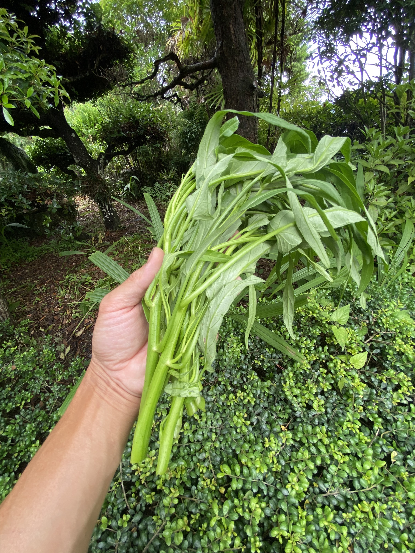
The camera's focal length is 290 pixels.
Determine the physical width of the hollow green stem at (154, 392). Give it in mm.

12 mm.

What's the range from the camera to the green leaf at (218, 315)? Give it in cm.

25.7 cm.

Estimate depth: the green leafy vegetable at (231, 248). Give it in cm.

29.3 cm.

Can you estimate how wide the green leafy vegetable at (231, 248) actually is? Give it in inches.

8.9 in.

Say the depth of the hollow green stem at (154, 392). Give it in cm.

27.9 cm.

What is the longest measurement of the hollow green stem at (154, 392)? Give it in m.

0.156 m.

